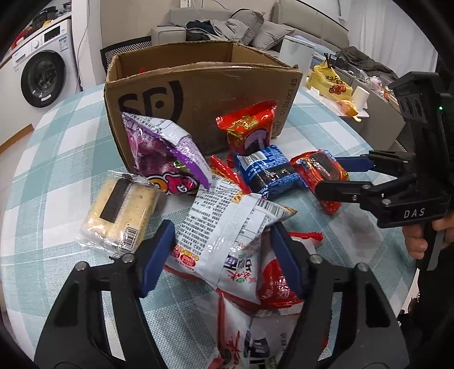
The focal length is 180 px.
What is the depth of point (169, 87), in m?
0.120
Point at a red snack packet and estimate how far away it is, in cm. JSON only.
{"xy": [315, 167], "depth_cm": 16.5}
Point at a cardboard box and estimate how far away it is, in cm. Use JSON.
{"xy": [191, 83], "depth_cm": 12.5}
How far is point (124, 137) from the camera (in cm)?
13.5
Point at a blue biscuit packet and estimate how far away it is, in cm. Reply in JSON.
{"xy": [268, 173], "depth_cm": 15.9}
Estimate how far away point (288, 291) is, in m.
0.092
